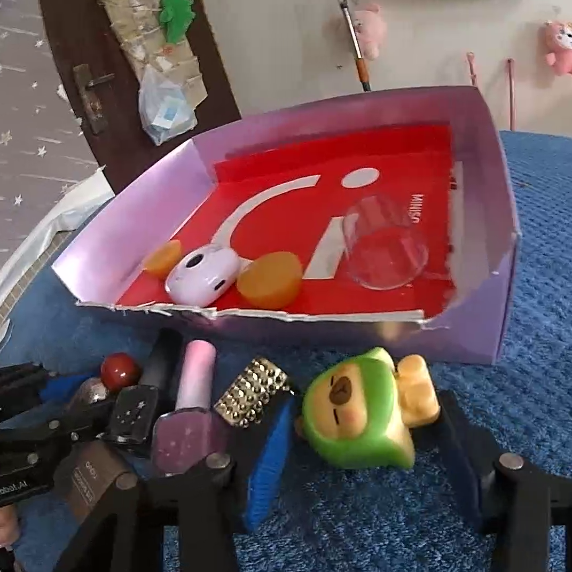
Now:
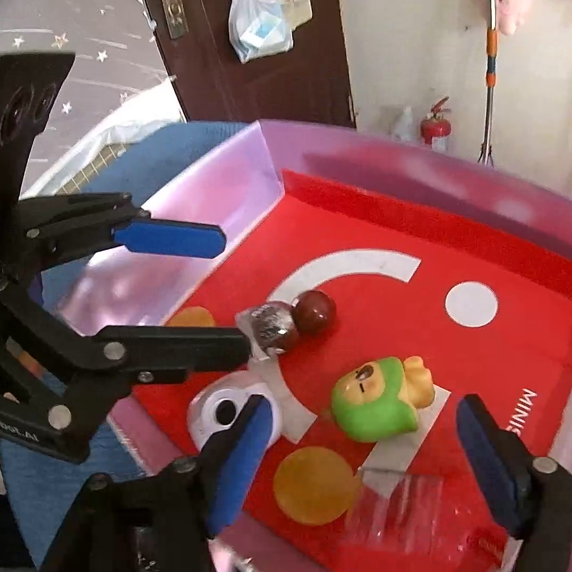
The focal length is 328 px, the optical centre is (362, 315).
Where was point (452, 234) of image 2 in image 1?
[335, 151]
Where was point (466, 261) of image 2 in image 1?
[351, 161]
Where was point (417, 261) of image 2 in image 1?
[317, 176]
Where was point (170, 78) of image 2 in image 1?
[101, 168]
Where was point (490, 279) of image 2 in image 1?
[370, 163]
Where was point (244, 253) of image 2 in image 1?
[194, 221]
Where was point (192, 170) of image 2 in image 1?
[148, 170]
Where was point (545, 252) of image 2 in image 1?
[397, 129]
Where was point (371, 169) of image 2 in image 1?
[271, 134]
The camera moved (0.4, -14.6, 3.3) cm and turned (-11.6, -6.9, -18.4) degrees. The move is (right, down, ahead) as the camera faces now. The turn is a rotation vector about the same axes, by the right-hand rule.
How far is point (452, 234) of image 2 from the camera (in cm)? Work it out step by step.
Same point in image 1: (335, 151)
Lens distortion: too large to triangulate
Estimated depth ≈ 20.5 cm
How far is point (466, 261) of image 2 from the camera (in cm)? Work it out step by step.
Same point in image 1: (351, 161)
Lens distortion: too large to triangulate
Estimated depth ≈ 20.7 cm
